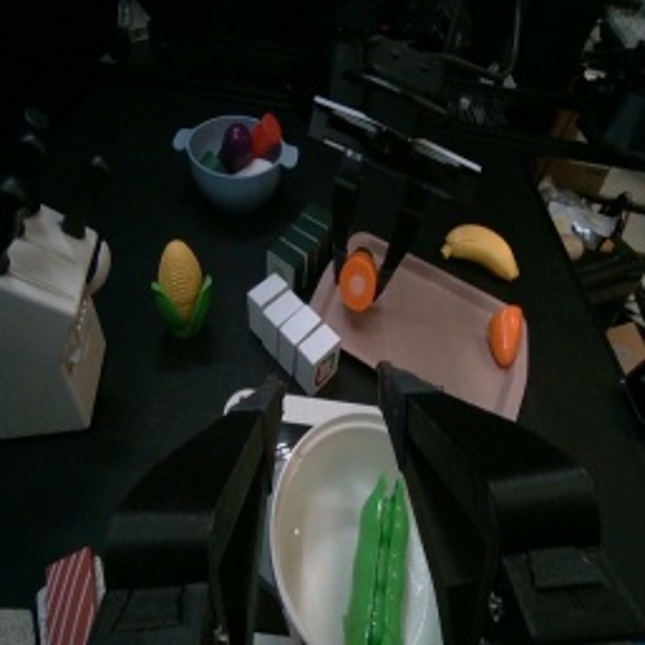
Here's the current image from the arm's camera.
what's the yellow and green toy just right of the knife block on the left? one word corn
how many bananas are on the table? There is one banana.
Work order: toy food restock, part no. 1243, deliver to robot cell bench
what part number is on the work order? part no. 1243
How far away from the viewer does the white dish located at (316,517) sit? The white dish located at (316,517) sits about 27.2 centimeters away.
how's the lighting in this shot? dim, mostly dark
